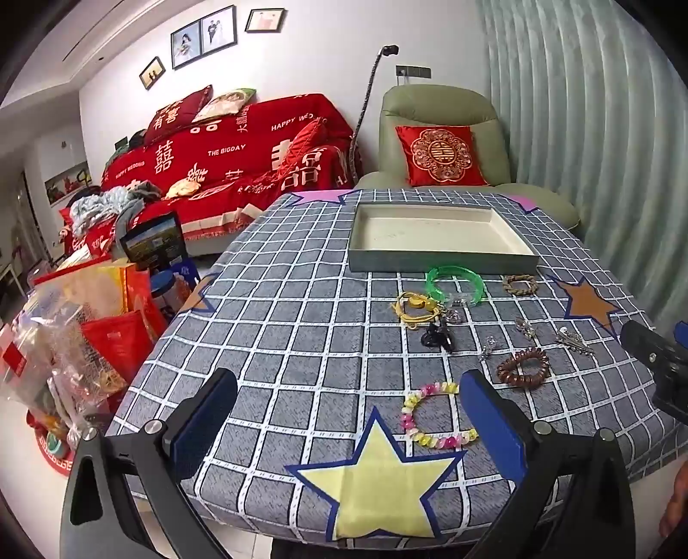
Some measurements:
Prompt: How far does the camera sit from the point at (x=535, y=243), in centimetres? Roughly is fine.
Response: 42 cm

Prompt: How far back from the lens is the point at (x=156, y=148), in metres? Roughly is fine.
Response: 1.53 m

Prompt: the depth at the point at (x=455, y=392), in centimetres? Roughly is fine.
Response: 21 cm

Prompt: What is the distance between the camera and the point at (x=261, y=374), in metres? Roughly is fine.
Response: 0.24 m

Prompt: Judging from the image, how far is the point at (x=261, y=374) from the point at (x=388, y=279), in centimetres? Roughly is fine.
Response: 20 cm

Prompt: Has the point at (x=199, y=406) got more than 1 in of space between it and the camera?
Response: yes

